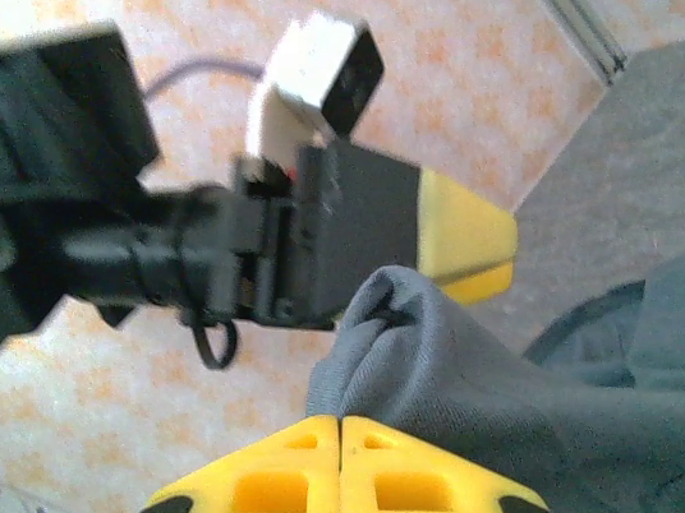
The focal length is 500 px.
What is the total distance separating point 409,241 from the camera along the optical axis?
15.8cm

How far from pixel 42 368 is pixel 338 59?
0.602 metres

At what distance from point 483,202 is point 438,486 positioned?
0.111 m

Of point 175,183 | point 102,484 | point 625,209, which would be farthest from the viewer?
point 102,484

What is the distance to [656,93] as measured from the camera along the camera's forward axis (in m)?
0.604

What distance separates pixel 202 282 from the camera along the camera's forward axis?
20.0 centimetres

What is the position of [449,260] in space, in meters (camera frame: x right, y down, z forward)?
(0.034, 0.001, 0.160)

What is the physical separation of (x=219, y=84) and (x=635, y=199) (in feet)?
1.624

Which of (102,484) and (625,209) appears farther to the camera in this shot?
(102,484)

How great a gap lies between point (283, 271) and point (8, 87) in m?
0.120

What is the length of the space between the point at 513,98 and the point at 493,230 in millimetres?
648

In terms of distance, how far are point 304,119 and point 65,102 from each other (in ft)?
0.305

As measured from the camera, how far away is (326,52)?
0.683 feet

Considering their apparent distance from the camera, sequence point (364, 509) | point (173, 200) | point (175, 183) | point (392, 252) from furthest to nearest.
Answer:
point (175, 183) > point (173, 200) > point (392, 252) > point (364, 509)

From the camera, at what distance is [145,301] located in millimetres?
218

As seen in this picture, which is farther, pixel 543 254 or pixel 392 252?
pixel 543 254

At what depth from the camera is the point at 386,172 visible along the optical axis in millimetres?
160

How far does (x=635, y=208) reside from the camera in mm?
514

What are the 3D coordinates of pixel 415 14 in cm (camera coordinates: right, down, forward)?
(9.9, -32.8, 67.0)

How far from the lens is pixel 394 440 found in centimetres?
8.0

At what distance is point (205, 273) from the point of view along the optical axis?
7.83 inches

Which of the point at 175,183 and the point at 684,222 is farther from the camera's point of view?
the point at 175,183

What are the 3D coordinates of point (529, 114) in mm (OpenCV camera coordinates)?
(284, -216, 751)
